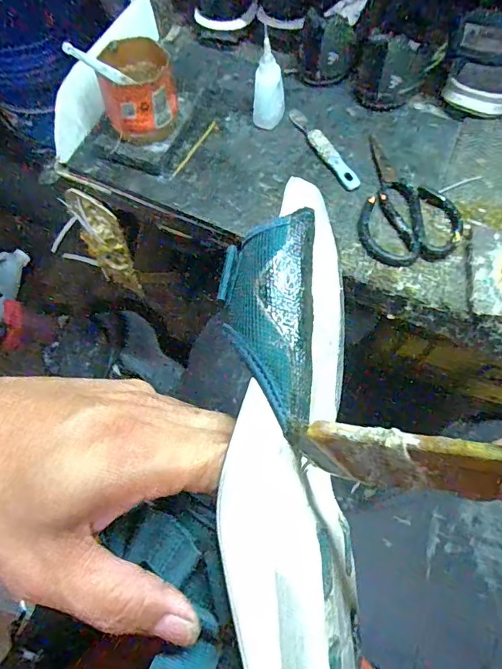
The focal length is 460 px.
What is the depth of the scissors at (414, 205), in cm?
49.2
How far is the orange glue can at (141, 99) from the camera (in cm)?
51.9
